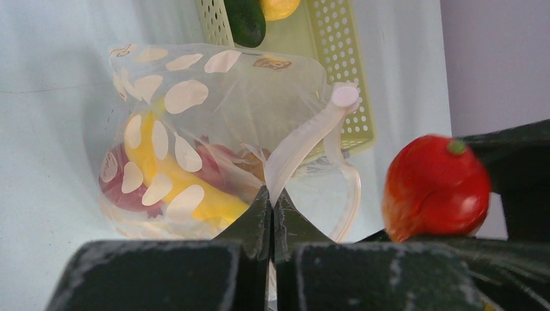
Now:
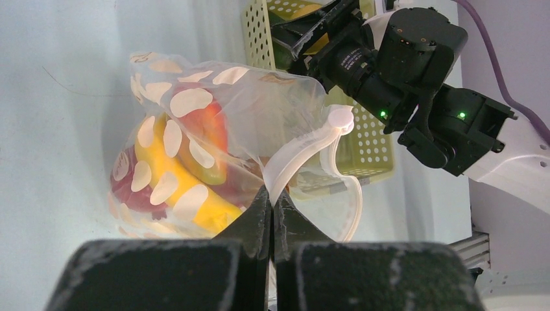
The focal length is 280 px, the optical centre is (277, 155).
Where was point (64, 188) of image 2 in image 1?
[10, 203]
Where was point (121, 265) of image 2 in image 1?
on the gripper
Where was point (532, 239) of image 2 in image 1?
hidden
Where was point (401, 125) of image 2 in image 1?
moved
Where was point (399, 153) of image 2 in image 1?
[381, 119]
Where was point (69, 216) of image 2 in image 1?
[22, 233]
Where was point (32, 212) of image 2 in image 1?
out of view
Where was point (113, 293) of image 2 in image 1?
on the gripper
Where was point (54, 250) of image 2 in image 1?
[11, 271]
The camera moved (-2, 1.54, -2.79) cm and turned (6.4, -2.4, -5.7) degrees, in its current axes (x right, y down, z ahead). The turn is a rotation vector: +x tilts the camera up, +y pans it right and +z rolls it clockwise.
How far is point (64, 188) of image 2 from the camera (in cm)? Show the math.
Match in image 1: (10, 203)
Lens distortion: small
Corrected for the turn = (10, 203) rotated by (-6.4, 2.4, 5.7) degrees = (22, 207)
Parallax in x = 22 - 64 = -42 px
Pixels from centre = 22 - 277 = -255 px
Depth = (focal length × move right - pixels from centre × move ahead) / parallax = (280 × (-2) - (-255) × (-2.79)) / (-42) = (-560 - 711.45) / (-42) = -1271.45 / (-42) = 30.3 cm
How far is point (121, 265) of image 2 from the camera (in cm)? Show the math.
Match in image 1: it moves with the camera, so can't triangulate
Estimated depth ≈ 3.2 cm
